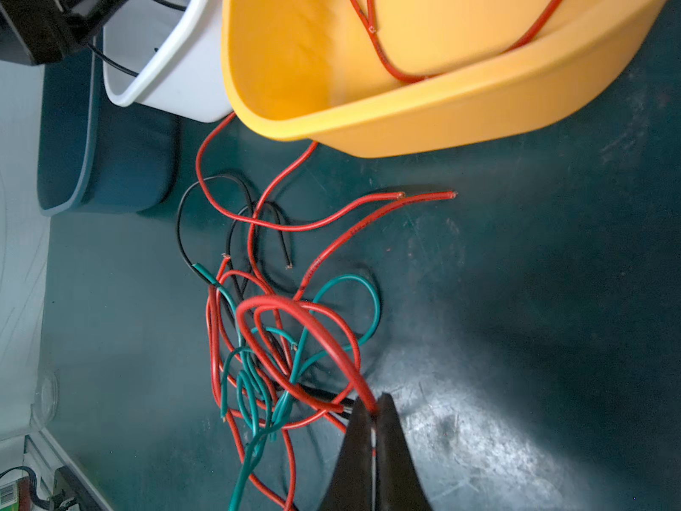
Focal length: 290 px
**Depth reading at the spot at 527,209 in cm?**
10.9

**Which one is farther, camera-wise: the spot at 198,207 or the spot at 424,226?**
spot at 198,207

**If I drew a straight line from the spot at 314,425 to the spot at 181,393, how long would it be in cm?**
15.8

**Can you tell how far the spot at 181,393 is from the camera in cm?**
27.4

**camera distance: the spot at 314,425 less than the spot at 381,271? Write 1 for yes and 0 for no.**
0

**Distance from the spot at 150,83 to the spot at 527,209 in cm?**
22.3

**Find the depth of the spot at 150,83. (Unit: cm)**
18.7

